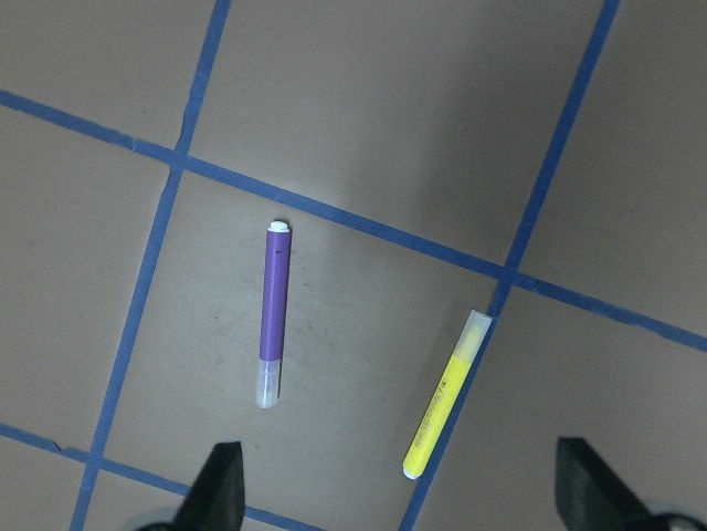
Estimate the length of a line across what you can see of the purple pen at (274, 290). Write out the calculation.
Actual size ~ 13.9 cm
Edge pixels: (267, 408), (279, 221)
Size in pixels = sqrt((279 - 267)**2 + (408 - 221)**2) = 187 px
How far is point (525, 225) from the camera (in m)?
0.349
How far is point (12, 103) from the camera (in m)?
0.332
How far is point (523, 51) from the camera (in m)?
0.323
